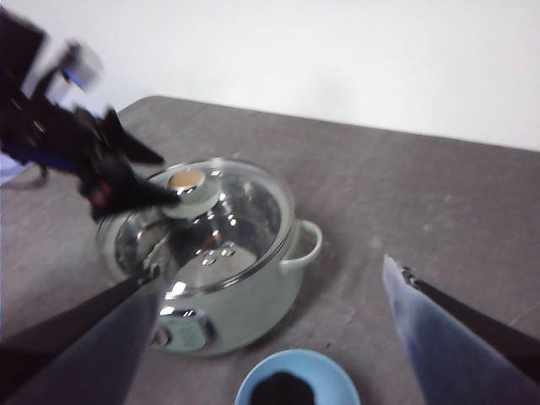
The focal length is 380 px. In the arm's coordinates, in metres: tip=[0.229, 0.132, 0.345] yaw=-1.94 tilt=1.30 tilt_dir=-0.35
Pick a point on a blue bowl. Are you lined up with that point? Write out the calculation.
Blue bowl: at (254, 391)
Where the gripper would land if lowered vertically: below the image
Error right in the image ≈ -0.039 m
Error up in the image ≈ 0.105 m
Image right, in the arm's axes = (cos(yaw), sin(yaw)) = (cos(-1.94), sin(-1.94)) = (-0.361, -0.933)
Image up, in the arm's axes = (-sin(yaw), cos(yaw)) = (0.933, -0.361)
Move = error right × image right + error up × image up = -0.039 × (-0.361, -0.933) + 0.105 × (0.933, -0.361) = (0.112, -0.002) m
New position = tip + move = (0.229, 0.132) + (0.112, -0.002) = (0.341, 0.130) m
Distance to move = √(0.112² + (-0.002)²) = 0.112 m
Lined up (within 0.02 m)? 0.112 ≥ 0.02, so no
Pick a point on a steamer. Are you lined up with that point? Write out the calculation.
Steamer: at (254, 305)
Where the gripper would land if lowered vertically: below the image
Error right in the image ≈ -0.037 m
Error up in the image ≈ 0.169 m
Image right, in the arm's axes = (cos(yaw), sin(yaw)) = (cos(-1.94), sin(-1.94)) = (-0.361, -0.933)
Image up, in the arm's axes = (-sin(yaw), cos(yaw)) = (0.933, -0.361)
Move = error right × image right + error up × image up = -0.037 × (-0.361, -0.933) + 0.169 × (0.933, -0.361) = (0.171, -0.026) m
New position = tip + move = (0.229, 0.132) + (0.171, -0.026) = (0.400, 0.106) m
Distance to move = √(0.171² + (-0.026)²) = 0.173 m
Lined up (within 0.02 m)? 0.173 ≥ 0.02, so no
